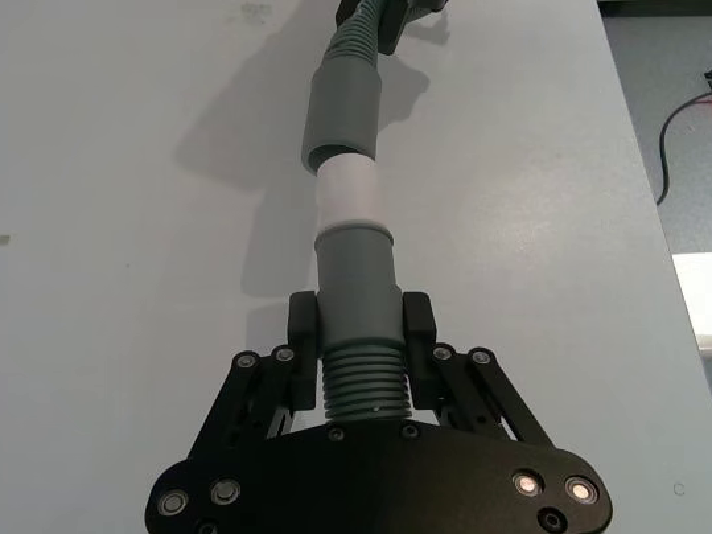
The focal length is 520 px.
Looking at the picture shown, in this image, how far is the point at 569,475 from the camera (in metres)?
0.10

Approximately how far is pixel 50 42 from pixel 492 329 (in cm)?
24.0

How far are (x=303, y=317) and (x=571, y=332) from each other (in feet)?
0.40

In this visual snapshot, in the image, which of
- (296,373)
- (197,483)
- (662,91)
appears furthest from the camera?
(662,91)

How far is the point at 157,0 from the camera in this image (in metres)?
0.25

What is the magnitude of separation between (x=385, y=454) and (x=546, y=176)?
17.8 centimetres

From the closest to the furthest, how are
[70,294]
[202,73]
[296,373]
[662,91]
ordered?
[296,373]
[70,294]
[202,73]
[662,91]

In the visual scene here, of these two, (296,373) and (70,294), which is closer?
(296,373)

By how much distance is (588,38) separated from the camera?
27.3cm

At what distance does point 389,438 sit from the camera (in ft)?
0.35

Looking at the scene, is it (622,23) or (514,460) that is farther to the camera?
(622,23)

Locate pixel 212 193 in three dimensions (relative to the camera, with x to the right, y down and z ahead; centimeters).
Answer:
(-6.1, -3.1, 21.9)

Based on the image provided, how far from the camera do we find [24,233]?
20.3cm

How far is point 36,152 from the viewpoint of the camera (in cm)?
21.7

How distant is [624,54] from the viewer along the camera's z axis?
1006mm

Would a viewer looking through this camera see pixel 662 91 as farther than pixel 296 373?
Yes

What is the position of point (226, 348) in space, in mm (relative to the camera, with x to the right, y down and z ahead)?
(-49, 31, 196)

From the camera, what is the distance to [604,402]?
20.4 cm

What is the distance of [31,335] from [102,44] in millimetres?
141

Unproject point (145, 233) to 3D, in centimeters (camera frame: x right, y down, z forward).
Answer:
(-8.5, -1.4, 20.9)

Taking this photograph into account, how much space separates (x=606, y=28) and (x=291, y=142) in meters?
1.04

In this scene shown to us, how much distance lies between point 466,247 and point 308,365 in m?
0.11

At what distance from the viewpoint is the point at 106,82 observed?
0.23m
